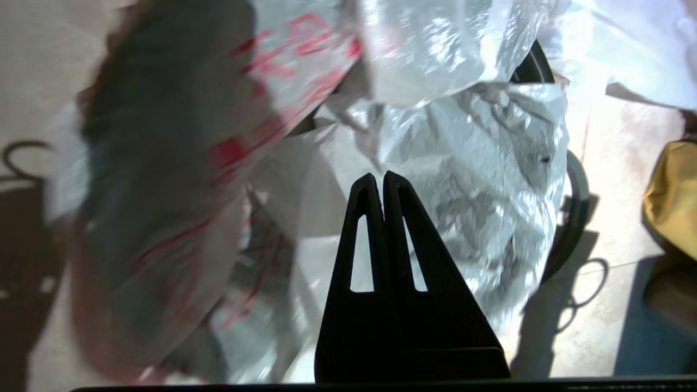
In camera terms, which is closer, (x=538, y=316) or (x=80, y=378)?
(x=80, y=378)

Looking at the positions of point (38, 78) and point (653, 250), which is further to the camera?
point (653, 250)

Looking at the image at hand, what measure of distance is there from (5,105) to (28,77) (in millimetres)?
38

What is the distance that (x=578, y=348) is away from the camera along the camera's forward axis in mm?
678

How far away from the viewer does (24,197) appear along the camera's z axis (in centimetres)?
39.1

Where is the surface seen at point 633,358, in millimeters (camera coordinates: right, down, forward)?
(580, 322, 713)

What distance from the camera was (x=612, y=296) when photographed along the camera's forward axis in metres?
0.69

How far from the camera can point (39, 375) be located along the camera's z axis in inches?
17.18

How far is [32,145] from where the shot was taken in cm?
38.2

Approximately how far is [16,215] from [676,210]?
982 millimetres

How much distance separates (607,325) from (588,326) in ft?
0.16

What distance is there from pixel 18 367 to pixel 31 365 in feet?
0.04

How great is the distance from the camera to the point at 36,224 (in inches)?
15.77

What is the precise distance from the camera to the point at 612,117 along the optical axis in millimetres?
635

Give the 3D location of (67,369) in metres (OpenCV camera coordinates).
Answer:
(-0.360, 0.215, 0.446)

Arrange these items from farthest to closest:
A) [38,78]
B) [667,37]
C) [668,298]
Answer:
[668,298] → [667,37] → [38,78]

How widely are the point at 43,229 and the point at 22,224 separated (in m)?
0.02

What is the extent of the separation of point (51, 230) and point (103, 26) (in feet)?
0.78

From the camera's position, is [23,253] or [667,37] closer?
[23,253]

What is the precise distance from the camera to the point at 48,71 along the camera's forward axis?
14.55 inches

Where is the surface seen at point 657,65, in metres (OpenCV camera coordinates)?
(0.488, -0.215, 0.554)

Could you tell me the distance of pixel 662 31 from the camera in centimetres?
52.0

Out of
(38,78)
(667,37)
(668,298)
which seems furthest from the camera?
(668,298)
